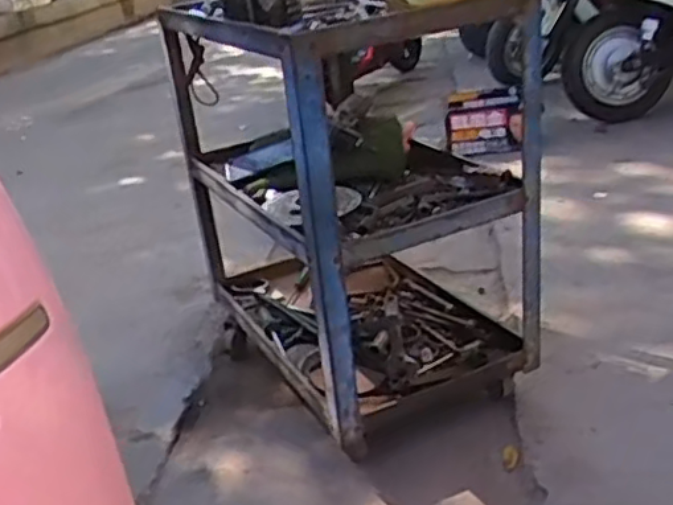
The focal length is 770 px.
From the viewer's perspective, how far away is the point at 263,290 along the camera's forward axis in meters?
1.659

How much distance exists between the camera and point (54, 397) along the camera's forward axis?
375mm

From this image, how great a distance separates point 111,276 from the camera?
194.6 centimetres

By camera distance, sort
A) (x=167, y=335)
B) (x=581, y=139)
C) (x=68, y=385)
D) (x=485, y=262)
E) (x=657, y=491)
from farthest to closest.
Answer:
(x=581, y=139) → (x=485, y=262) → (x=167, y=335) → (x=657, y=491) → (x=68, y=385)

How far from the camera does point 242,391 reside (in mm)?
1507

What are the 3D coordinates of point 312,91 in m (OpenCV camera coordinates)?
(-0.031, -0.209, 1.010)

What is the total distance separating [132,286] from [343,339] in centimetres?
95.5

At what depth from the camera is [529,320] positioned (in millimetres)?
1311

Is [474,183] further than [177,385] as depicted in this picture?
No

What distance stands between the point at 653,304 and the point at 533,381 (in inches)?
14.31

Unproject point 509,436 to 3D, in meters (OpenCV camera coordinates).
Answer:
(0.279, 0.298, 1.252)

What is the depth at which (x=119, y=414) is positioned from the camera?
144.5 centimetres

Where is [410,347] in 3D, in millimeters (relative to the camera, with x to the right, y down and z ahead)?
(133, 171, 1400)

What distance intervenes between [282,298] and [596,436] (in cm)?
70.1

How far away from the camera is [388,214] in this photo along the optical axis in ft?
4.007

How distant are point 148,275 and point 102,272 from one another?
0.123 meters

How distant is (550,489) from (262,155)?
768 millimetres

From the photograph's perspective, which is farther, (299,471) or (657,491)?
(299,471)

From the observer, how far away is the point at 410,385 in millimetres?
1301

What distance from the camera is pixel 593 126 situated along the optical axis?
2.759 meters

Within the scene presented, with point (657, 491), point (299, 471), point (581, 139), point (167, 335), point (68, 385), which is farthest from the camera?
point (581, 139)

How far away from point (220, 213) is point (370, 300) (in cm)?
48.0

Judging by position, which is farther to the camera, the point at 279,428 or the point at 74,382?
the point at 279,428
